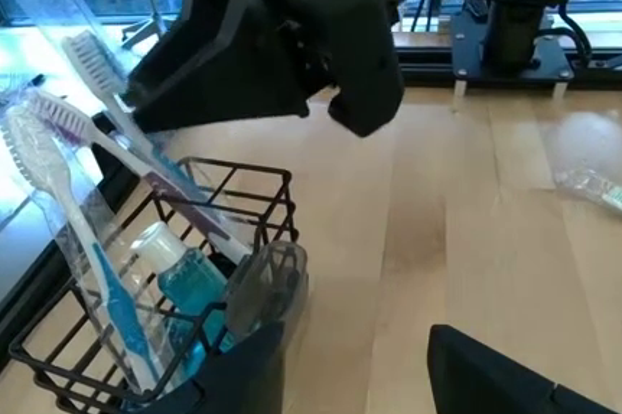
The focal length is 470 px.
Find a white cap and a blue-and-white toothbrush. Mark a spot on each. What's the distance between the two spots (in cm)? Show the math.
White cap: pixel (159, 248), depth ≈ 23.2 cm
Blue-and-white toothbrush: pixel (28, 139), depth ≈ 16.1 cm
Offset across the image ≈ 4.2 cm
Depth offset = 23.2 - 16.1 = 7.1 cm
Total distance = √(offset across the image² + depth offset²) = √(4.2² + 7.1²) = 8.2 cm
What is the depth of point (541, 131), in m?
0.47
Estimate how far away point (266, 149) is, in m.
0.48
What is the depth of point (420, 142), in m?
0.47
